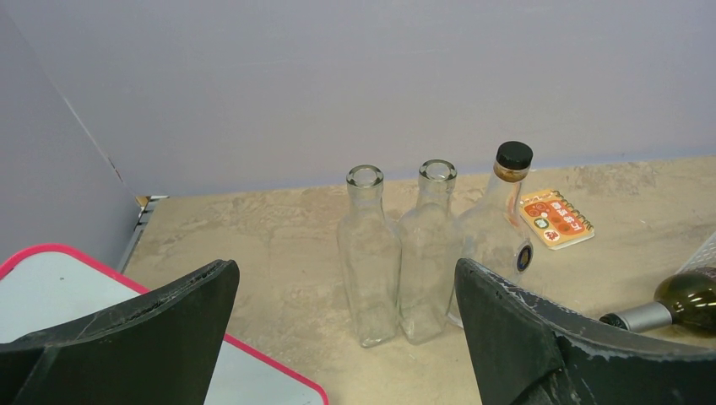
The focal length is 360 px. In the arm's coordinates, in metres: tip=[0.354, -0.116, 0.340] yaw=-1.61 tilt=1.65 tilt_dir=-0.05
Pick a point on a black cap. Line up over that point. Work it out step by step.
Black cap: pixel (514, 155)
Where the gripper would land: below the picture
Offset right in the picture ≈ 0.133 m
Offset up in the picture ≈ 0.158 m
Picture right, in the arm's axes = (cos(yaw), sin(yaw)) = (cos(-1.61), sin(-1.61)) = (-0.039, -0.999)
Picture up, in the arm's axes = (-sin(yaw), cos(yaw)) = (0.999, -0.039)
Move = offset right · picture right + offset up · picture up = 0.133 · (-0.039, -0.999) + 0.158 · (0.999, -0.039) = (0.153, -0.139) m
New position = tip + move = (0.354, -0.116) + (0.153, -0.139) = (0.507, -0.255) m
Length of the move = √(0.153² + (-0.139)²) = 0.207 m
Already lined up (within 0.02 m)? 0.207 ≥ 0.02, so no
